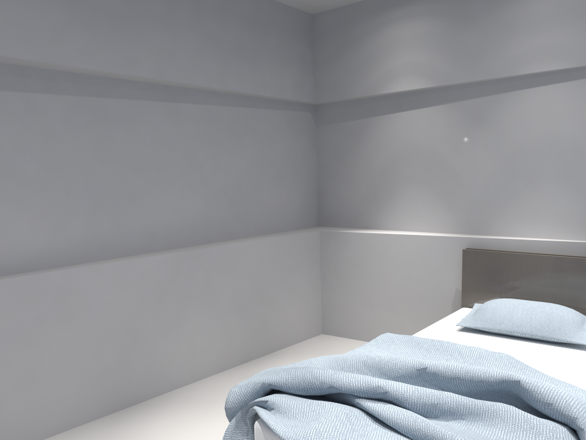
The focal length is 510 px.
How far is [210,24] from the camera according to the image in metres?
3.48

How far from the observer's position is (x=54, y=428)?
9.11ft

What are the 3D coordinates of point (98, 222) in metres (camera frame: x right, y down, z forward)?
(-1.17, 0.02, 3.04)

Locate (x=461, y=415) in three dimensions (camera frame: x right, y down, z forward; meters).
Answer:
(0.61, 0.71, 1.85)

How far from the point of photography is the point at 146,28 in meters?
3.09

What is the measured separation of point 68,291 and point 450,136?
2.80 m

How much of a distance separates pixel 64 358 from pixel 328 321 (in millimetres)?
2205

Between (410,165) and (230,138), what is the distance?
1426mm

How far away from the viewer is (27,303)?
2.65 metres

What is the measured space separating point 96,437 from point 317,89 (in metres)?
3.12

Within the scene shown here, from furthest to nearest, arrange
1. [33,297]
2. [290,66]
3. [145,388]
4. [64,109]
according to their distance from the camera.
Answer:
[290,66] → [145,388] → [64,109] → [33,297]

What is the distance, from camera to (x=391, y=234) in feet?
13.0

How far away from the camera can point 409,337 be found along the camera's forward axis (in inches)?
105

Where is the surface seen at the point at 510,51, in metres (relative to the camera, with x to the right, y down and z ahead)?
(1.46, -1.13, 3.41)

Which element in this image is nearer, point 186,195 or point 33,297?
point 33,297

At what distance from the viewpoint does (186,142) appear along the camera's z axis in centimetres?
352

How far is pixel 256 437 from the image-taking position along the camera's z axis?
1.99 meters

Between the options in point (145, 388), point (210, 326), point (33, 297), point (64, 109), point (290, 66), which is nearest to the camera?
point (33, 297)

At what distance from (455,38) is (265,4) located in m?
1.45

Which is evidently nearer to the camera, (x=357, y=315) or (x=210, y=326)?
(x=210, y=326)

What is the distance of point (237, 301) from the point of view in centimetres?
369

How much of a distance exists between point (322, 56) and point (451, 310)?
2.34 meters

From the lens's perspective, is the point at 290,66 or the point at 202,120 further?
the point at 290,66
